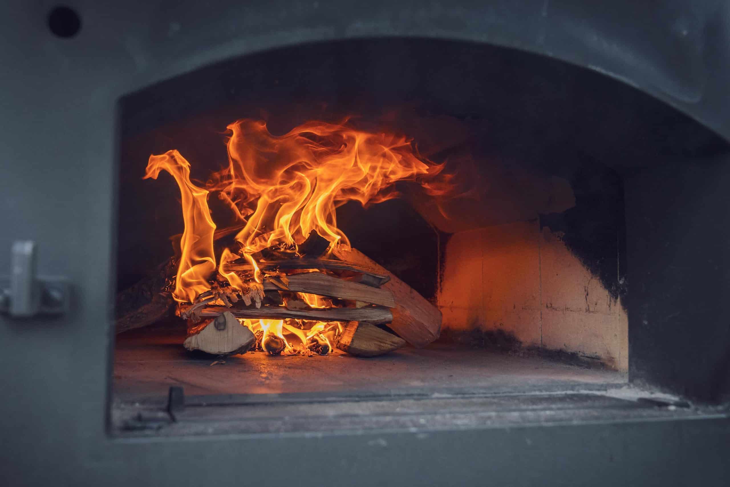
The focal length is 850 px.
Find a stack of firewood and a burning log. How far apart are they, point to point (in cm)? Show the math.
Stack of firewood: at (281, 301), depth ≈ 128.6 cm
Burning log: at (306, 313), depth ≈ 125.7 cm
Offset in the image plane ≈ 4.2 cm
Depth offset = 128.6 - 125.7 = 2.9 cm
Straight-line distance = sqrt(offset in the image plane^2 + depth offset^2) = sqrt(4.2^2 + 2.9^2) = 5.1 cm
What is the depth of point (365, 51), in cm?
90.8
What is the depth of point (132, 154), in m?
1.179
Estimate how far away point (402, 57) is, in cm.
92.1
